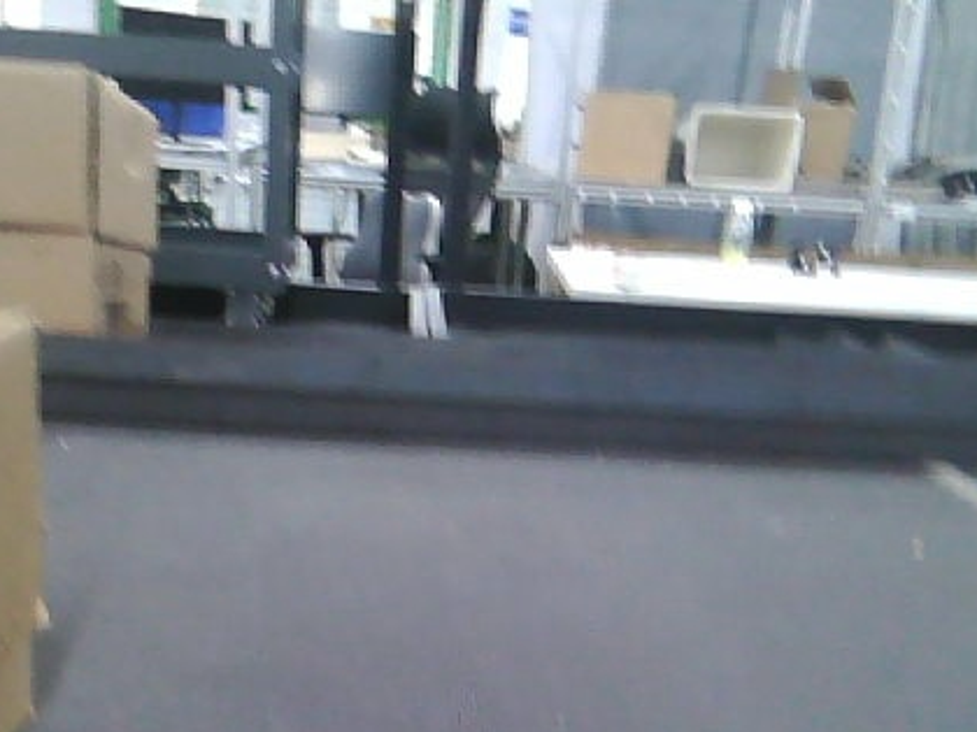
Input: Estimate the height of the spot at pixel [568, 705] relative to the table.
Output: 0.0 centimeters
